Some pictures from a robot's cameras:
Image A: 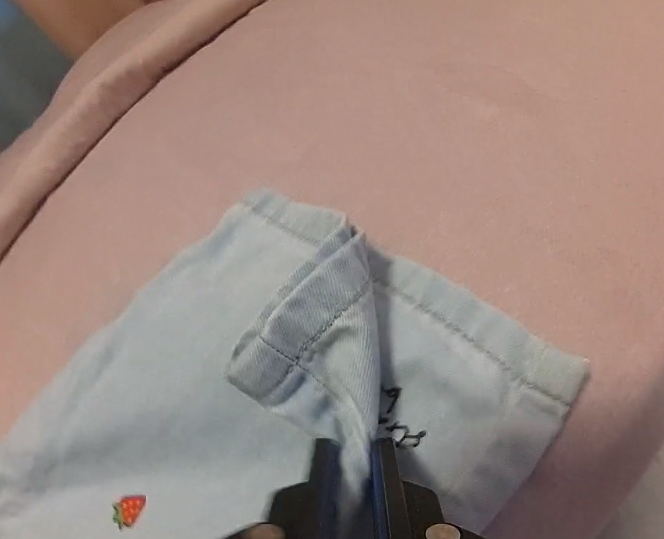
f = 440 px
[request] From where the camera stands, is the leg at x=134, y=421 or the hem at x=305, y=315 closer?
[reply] Closer: the hem
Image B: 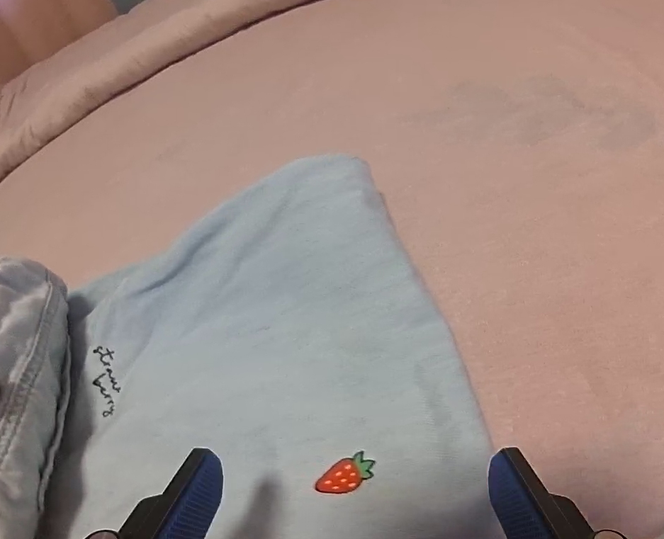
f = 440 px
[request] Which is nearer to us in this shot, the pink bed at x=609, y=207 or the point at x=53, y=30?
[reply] The pink bed at x=609, y=207 is nearer.
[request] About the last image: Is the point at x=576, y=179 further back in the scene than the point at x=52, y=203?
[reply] No
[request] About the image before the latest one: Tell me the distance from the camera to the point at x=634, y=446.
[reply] It's 0.111 meters away.
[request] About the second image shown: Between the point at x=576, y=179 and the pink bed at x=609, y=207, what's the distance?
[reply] About 0.024 meters apart.
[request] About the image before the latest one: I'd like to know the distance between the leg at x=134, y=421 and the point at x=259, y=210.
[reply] ~0.127 meters
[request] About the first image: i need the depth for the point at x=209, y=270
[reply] The depth is 0.234 meters.
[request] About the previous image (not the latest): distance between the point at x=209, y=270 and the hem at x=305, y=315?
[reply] Approximately 0.088 meters.
